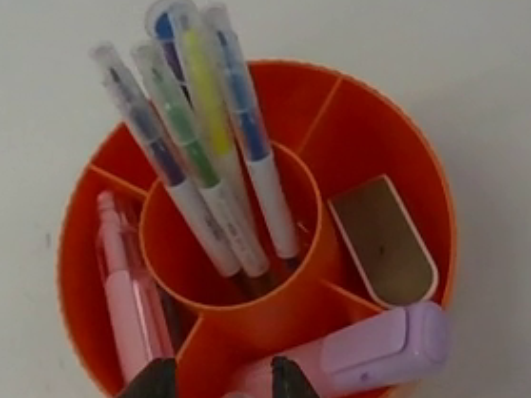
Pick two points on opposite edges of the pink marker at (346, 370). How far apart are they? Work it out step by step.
Physical size: about 2.1 cm
Opposite edges: (336, 332), (352, 393)
Size in the image = sqrt((352 - 336)^2 + (393 - 332)^2) = 63 px
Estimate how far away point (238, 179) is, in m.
0.25
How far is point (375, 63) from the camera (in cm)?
38.2
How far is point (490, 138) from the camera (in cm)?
35.8
